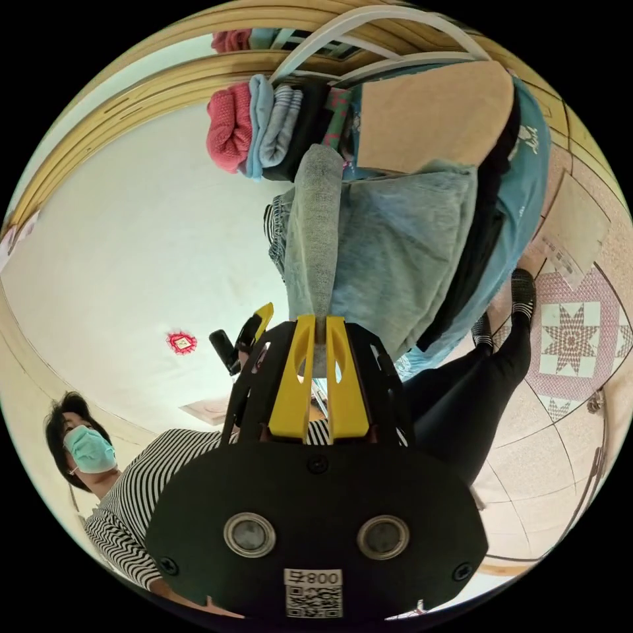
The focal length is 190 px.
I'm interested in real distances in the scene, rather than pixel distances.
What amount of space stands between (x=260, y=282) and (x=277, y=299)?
20.2 cm

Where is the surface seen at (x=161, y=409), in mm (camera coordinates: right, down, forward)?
(-1870, 1036, 1591)

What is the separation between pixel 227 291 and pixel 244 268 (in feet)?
0.626

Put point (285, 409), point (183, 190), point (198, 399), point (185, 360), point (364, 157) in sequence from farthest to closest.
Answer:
point (198, 399) → point (185, 360) → point (183, 190) → point (364, 157) → point (285, 409)

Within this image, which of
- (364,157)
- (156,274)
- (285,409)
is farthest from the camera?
(156,274)

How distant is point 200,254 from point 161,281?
28.7cm

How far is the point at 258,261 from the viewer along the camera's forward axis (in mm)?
1057

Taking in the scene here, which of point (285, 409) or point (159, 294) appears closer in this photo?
point (285, 409)

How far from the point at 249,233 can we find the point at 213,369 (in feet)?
4.206

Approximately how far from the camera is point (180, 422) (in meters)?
2.039

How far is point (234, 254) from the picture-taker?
0.950m

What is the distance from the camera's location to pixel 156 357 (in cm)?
112.3

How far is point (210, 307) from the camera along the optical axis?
1.108 metres

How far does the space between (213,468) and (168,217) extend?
105.5 cm

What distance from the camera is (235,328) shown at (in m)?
1.336

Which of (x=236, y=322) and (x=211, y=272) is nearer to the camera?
(x=211, y=272)

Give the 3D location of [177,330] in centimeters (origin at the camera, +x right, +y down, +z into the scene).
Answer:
(-99.0, 6.1, 108.3)

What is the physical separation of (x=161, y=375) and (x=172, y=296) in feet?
2.922

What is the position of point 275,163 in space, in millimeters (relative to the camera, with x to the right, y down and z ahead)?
(-110, -412, 371)

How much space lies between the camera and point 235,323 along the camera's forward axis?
51.44 inches

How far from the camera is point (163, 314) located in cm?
94.7

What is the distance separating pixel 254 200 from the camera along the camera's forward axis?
0.790 m

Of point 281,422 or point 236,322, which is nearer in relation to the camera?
point 281,422
